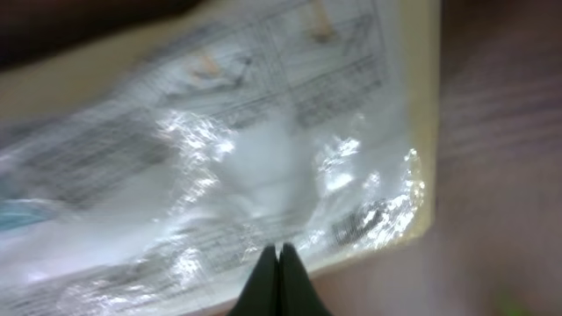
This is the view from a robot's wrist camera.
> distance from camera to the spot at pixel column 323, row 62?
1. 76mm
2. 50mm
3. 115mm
3. 115mm
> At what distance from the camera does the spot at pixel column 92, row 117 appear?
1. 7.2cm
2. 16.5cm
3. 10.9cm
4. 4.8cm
3. 10.9cm
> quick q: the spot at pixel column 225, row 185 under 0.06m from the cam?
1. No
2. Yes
1. No
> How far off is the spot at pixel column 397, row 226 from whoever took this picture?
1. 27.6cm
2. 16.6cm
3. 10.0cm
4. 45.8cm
2. 16.6cm
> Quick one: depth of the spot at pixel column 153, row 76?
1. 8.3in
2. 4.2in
2. 4.2in
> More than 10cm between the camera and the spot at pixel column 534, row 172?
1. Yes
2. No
1. Yes
